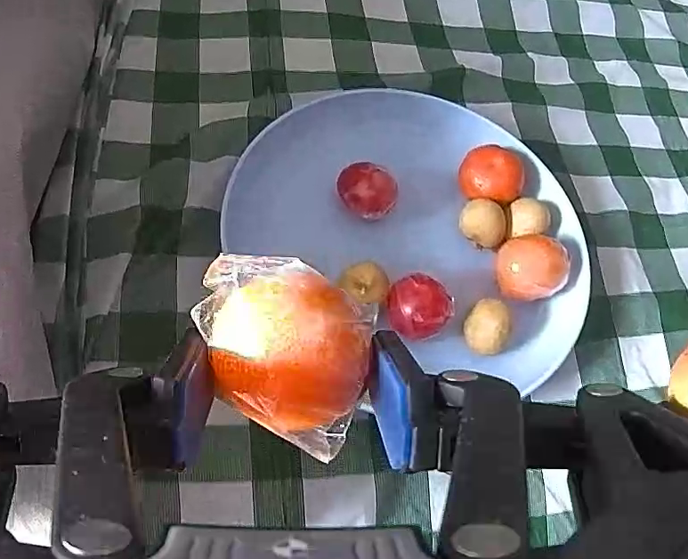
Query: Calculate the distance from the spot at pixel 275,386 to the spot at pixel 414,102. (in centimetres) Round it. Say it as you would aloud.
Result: Twenty-eight centimetres.
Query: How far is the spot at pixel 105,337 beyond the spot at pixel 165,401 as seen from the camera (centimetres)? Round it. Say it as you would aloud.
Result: Twenty centimetres.
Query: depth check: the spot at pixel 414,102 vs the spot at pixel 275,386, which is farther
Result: The spot at pixel 414,102.
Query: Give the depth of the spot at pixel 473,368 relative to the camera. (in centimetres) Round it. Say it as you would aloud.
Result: Thirty-two centimetres.
